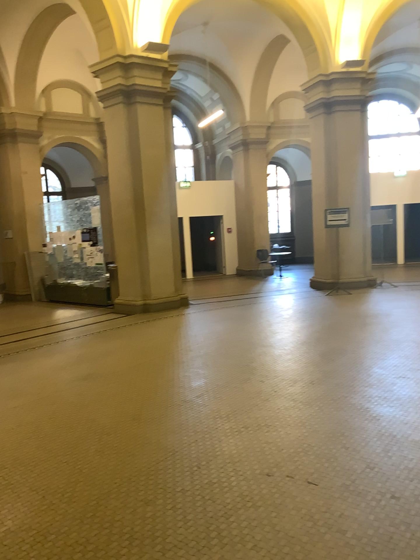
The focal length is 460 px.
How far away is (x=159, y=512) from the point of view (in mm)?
2557

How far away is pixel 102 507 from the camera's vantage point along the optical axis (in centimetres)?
262

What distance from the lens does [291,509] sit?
2.51 meters

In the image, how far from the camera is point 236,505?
257cm

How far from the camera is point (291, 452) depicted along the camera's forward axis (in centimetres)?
312

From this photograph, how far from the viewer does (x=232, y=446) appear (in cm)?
326

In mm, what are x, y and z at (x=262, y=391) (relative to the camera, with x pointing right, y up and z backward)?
(492, -1083, -4273)

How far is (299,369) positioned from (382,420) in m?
1.33

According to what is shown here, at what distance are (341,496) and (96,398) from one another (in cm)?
247

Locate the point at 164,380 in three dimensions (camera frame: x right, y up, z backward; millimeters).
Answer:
(-455, -1081, -4699)

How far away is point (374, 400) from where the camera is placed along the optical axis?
390 centimetres

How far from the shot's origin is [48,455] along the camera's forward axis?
327cm

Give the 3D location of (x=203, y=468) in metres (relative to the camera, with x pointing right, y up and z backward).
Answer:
(-0.04, -1.25, -2.98)

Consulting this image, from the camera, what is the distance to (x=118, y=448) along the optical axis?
130 inches
